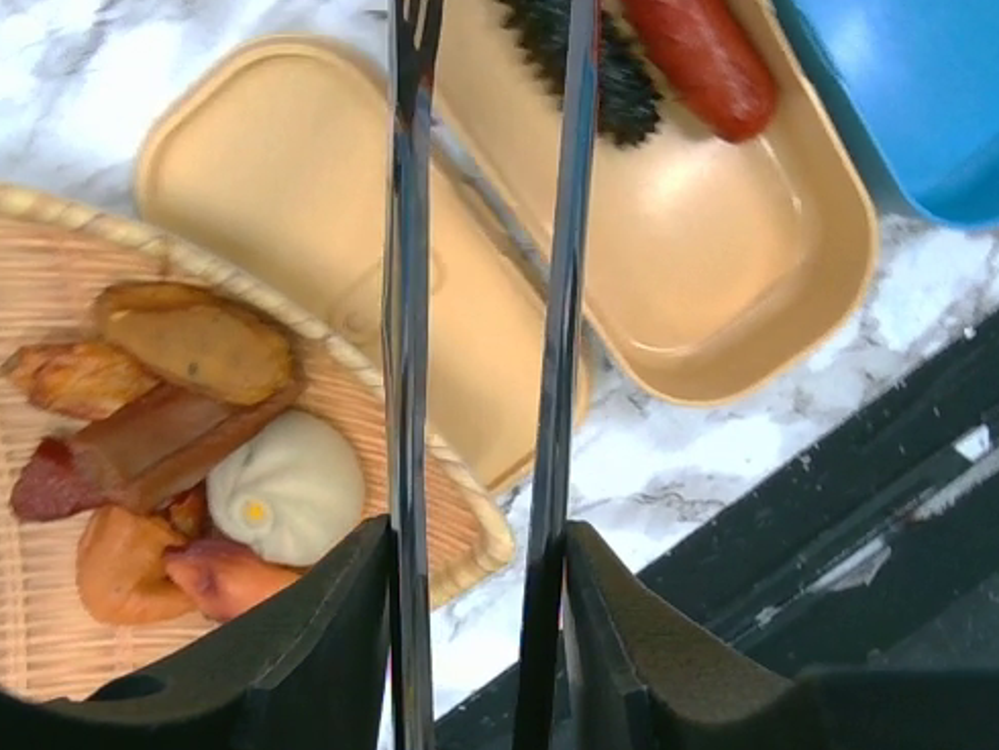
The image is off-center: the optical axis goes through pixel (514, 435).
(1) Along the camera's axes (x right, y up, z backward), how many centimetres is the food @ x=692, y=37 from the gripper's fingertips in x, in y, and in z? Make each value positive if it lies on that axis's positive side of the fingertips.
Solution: (6.5, 14.8, -10.9)
